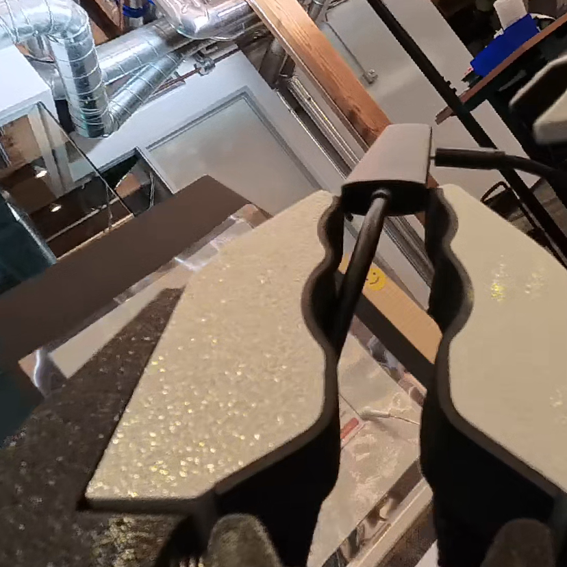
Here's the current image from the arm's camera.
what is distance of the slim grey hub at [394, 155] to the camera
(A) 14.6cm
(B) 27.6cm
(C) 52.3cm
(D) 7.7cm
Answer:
A
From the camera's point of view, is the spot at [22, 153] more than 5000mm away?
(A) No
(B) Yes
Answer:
A
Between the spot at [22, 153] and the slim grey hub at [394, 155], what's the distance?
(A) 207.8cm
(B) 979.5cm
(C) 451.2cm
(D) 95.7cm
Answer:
C
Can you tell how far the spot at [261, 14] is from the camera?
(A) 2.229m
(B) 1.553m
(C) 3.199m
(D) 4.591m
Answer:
C
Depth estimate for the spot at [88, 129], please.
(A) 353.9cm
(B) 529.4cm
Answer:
A
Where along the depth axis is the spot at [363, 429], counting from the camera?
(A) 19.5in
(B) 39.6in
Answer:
A
